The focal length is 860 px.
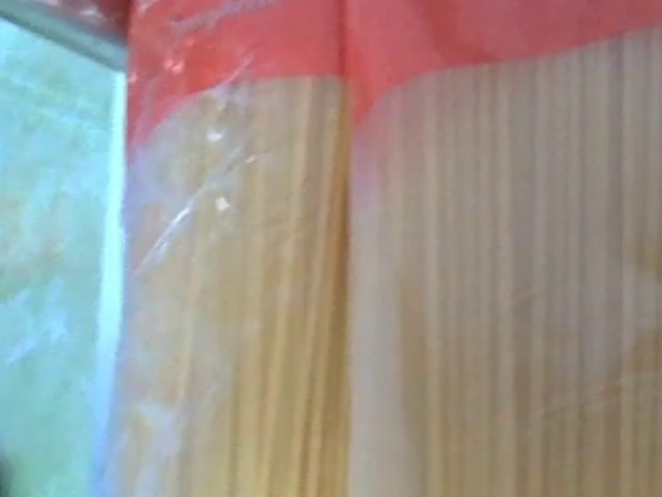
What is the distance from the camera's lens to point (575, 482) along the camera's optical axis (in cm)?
12.4

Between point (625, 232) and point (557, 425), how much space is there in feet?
0.104

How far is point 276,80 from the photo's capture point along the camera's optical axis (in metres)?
0.185

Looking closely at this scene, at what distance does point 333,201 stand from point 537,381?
0.201ft

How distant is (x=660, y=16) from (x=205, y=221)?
9.8 centimetres

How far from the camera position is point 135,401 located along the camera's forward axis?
0.185 meters

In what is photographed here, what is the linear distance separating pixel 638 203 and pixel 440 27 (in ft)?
0.157

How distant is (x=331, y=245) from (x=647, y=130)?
66 millimetres

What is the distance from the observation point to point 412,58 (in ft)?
0.503

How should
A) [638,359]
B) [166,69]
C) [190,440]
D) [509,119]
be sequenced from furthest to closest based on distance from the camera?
1. [166,69]
2. [190,440]
3. [509,119]
4. [638,359]

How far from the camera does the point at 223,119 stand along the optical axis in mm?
189

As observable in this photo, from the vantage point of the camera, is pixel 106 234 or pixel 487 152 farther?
pixel 106 234

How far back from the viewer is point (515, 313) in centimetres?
13.6

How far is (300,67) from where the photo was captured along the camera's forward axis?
0.603 feet

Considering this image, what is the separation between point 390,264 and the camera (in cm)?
14.6

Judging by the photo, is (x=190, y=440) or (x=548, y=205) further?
(x=190, y=440)

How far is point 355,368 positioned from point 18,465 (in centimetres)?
27.2

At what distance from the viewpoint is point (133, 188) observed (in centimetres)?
20.9

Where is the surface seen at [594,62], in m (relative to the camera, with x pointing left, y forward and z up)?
(-0.043, 0.138, 0.030)

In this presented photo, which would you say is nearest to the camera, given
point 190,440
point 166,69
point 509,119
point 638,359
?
point 638,359

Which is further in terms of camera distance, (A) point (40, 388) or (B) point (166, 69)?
(A) point (40, 388)

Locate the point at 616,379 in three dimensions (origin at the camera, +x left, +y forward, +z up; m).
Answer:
(-0.043, 0.125, -0.020)

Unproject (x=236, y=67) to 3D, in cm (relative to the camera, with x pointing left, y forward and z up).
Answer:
(2.0, 19.1, 3.8)
